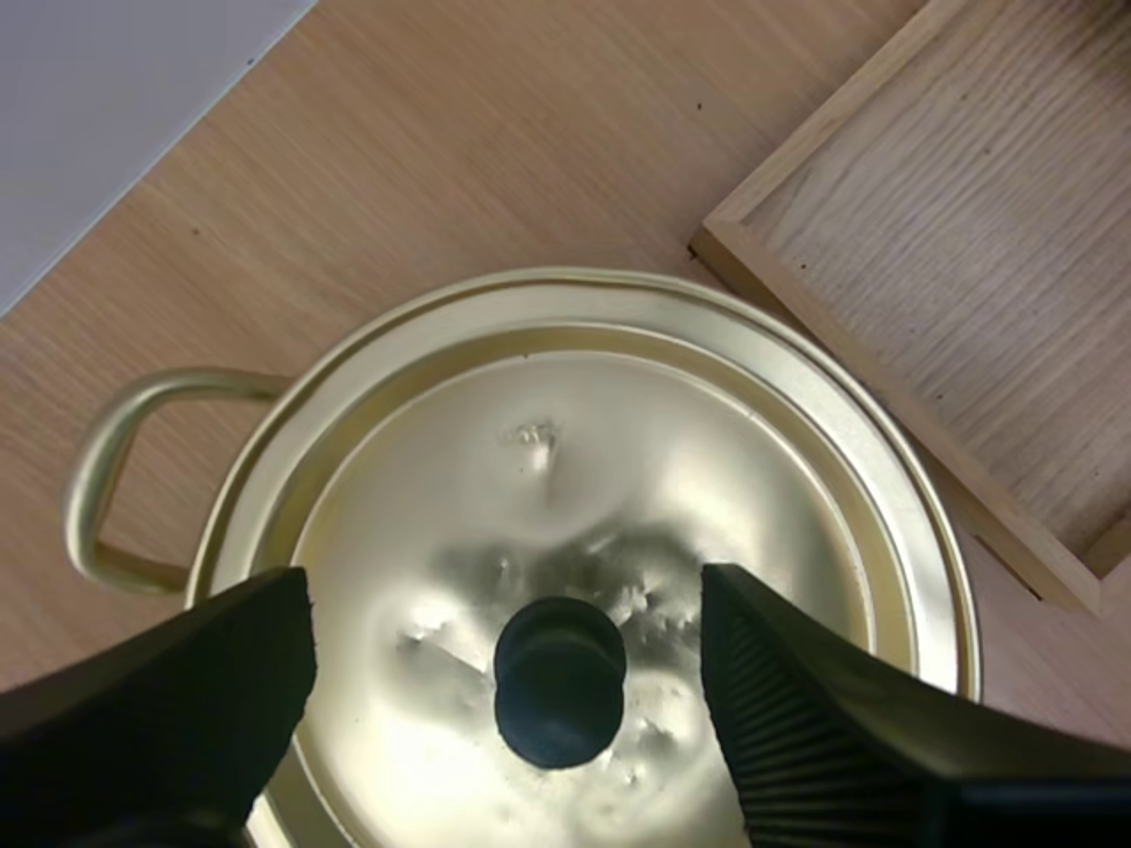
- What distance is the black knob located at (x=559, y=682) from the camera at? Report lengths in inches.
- 4.8in.
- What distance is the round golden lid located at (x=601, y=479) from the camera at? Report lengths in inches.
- 6.0in.
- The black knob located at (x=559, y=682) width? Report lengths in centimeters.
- 2.4cm.
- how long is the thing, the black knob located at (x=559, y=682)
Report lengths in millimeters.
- 34mm.
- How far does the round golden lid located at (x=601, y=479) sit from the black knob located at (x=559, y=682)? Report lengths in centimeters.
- 4.6cm.
